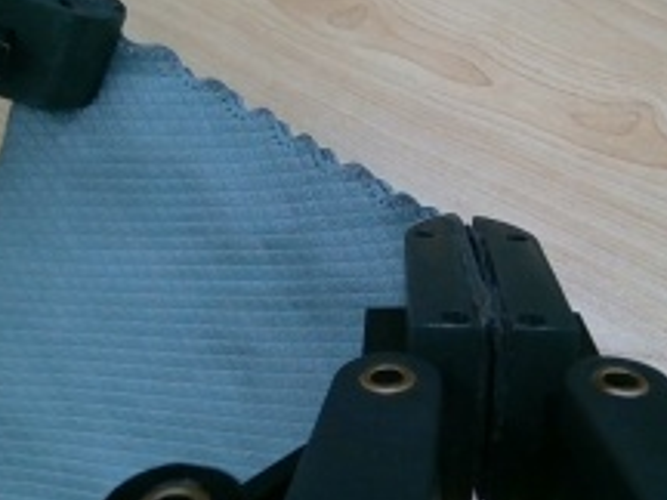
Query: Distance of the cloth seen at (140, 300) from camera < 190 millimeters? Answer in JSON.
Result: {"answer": true}
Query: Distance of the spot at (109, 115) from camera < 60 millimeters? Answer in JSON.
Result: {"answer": false}
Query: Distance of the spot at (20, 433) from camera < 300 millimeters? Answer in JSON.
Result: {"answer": true}
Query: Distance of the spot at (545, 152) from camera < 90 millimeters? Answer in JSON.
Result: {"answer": false}
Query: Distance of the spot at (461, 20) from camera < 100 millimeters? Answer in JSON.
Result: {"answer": false}
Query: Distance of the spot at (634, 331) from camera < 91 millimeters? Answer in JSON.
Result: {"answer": false}
